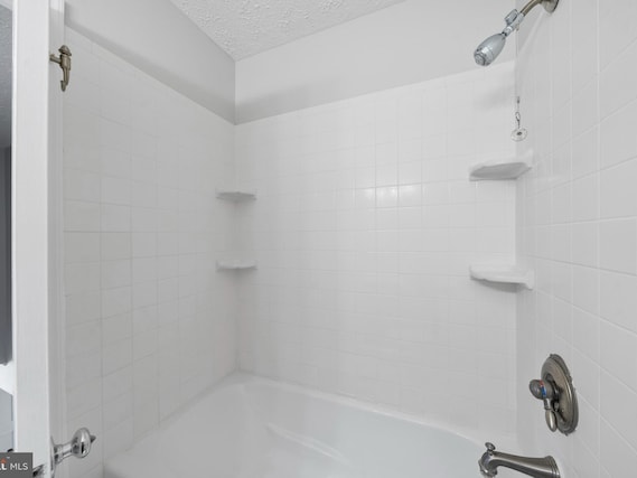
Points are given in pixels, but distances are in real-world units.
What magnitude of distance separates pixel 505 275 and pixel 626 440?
23.7 inches

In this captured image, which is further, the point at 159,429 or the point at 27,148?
the point at 159,429

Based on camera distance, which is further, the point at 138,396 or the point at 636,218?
the point at 138,396

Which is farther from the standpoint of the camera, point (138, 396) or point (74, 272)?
point (138, 396)

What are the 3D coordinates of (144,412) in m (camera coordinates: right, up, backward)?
(-0.74, -0.74, -1.10)

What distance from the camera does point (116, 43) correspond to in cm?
103

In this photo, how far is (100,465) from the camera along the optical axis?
940 mm

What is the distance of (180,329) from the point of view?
4.22 feet

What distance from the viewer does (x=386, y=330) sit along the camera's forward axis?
133 centimetres

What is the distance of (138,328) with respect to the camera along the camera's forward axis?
1.08 metres

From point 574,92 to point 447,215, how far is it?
0.64 meters

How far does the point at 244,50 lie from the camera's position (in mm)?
1595

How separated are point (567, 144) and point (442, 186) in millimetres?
558

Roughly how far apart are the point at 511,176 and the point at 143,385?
1790mm

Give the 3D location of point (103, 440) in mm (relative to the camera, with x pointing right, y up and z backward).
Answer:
(-795, -744, -947)

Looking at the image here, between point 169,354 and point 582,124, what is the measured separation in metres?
1.64

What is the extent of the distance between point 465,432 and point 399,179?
118 centimetres

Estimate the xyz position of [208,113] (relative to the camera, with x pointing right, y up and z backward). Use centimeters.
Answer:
(-63, 72, -148)

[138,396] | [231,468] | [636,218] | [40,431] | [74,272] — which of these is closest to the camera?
[636,218]

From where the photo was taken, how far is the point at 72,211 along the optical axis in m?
0.87

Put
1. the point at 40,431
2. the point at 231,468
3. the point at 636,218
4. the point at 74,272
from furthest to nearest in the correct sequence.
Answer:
the point at 231,468
the point at 74,272
the point at 40,431
the point at 636,218

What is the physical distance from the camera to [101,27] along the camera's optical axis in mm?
971

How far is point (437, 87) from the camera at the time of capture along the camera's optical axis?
123 cm
